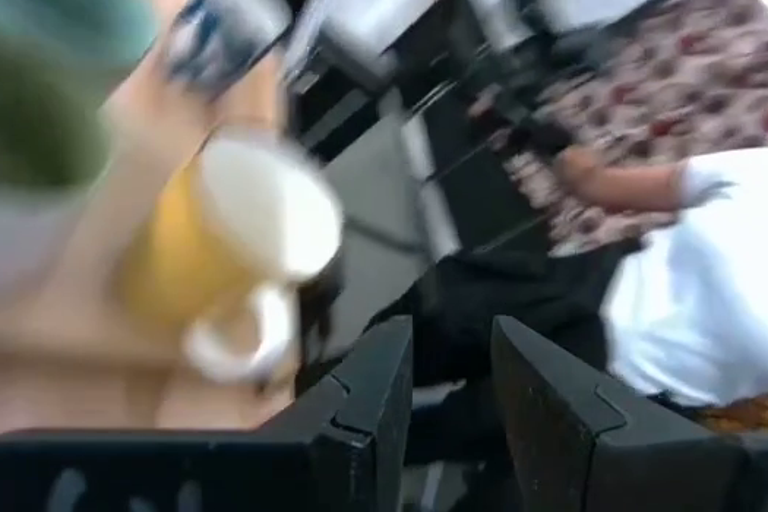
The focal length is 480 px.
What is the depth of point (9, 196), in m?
0.19
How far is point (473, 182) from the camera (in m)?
2.64
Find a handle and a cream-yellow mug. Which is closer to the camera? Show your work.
Handle: pixel (228, 367), depth ≈ 32.6 cm
Cream-yellow mug: pixel (239, 239), depth ≈ 23.4 cm
Compare the depths: 23.4 < 32.6
Closer to the camera: cream-yellow mug
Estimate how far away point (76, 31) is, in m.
0.28
